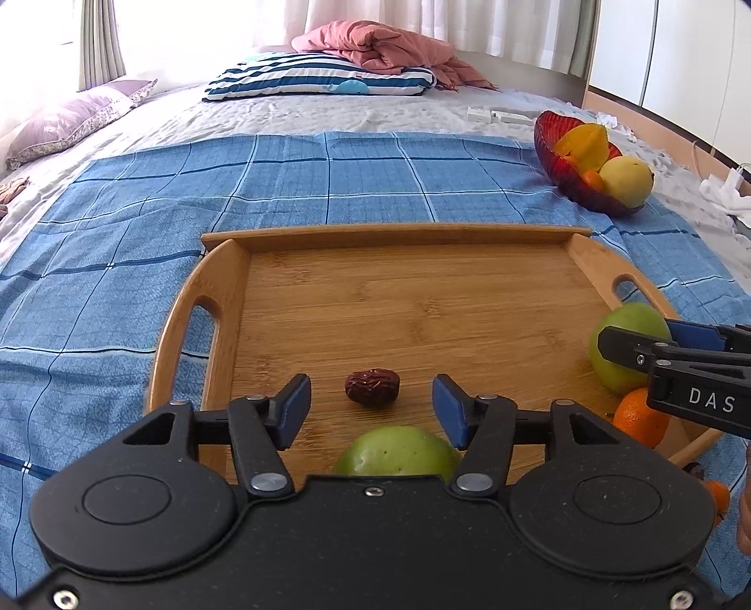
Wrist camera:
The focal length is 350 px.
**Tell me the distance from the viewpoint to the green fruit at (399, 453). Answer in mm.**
That's 111mm.

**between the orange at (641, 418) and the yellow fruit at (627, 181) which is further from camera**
Probably the yellow fruit.

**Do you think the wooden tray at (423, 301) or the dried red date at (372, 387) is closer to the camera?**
The dried red date is the nearer one.

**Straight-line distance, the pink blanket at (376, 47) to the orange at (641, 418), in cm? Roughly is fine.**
Roughly 108cm in a straight line.

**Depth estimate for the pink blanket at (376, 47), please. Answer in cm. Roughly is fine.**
85cm, roughly.

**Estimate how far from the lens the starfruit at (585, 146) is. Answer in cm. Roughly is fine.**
About 43cm from the camera.

